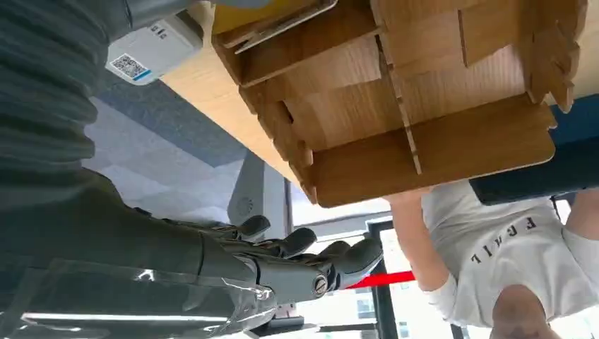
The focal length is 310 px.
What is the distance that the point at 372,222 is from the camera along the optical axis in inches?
112.70

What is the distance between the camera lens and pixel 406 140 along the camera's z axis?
28.3cm
